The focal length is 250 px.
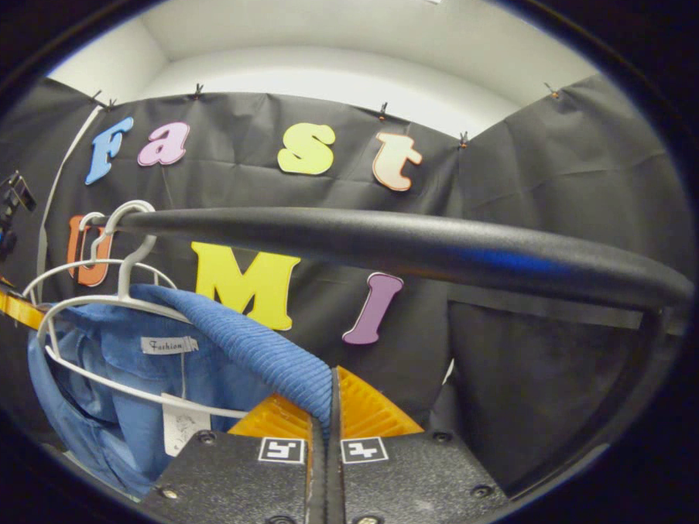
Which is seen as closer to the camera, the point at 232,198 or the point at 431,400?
the point at 232,198

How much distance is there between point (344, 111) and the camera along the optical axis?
2.640 ft

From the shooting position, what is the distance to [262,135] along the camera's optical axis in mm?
730

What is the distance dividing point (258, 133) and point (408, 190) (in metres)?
0.593

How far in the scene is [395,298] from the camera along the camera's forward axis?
872mm

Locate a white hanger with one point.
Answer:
(118,302)

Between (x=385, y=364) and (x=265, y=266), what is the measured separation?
60.0 centimetres

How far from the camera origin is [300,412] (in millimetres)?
82

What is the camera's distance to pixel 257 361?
100mm

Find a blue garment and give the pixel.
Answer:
[137, 383]

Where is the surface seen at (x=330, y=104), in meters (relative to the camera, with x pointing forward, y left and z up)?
(0.790, 0.054, 0.703)

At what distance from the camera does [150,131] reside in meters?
0.579

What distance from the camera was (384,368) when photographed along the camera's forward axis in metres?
0.864

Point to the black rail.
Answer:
(416, 248)

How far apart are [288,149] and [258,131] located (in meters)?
0.144

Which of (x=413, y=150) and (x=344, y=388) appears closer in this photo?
(x=344, y=388)

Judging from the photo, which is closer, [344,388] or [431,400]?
[344,388]

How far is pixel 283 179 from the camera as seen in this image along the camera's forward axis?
760 mm

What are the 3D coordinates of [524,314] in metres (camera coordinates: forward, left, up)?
(0.546, -0.489, -0.154)

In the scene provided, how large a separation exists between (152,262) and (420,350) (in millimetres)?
1039
